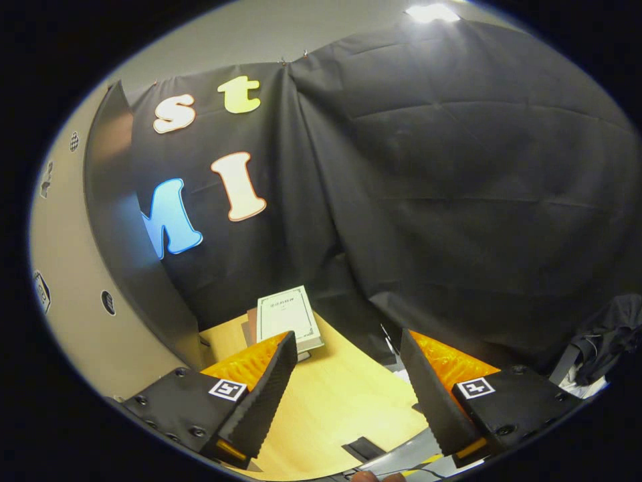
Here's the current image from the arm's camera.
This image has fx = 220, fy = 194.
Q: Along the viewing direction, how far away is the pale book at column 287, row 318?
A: 54.2 cm
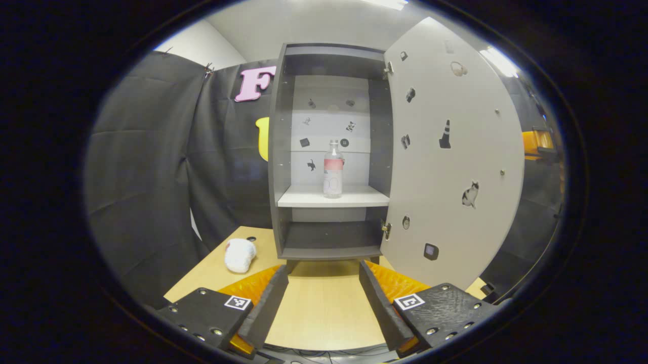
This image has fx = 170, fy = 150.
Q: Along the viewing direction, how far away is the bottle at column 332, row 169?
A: 51.9 cm
